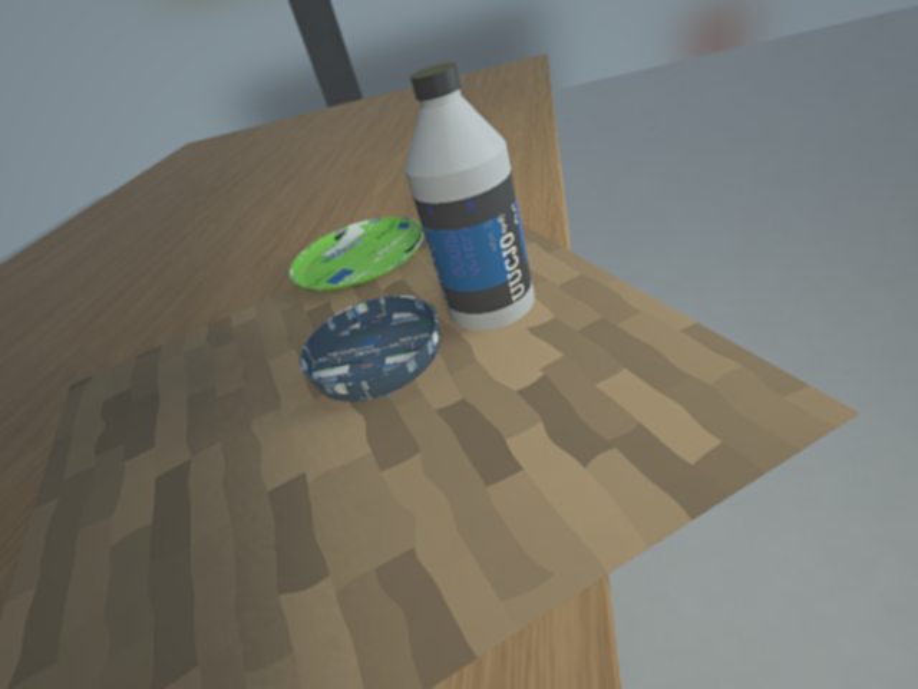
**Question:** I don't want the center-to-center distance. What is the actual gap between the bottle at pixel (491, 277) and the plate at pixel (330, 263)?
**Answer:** 81mm

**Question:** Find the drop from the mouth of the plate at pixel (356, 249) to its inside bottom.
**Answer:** 9mm

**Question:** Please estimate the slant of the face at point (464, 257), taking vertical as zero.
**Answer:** 0°

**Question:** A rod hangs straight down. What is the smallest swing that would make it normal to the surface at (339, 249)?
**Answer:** 2°

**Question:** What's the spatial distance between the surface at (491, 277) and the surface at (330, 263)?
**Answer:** 244mm

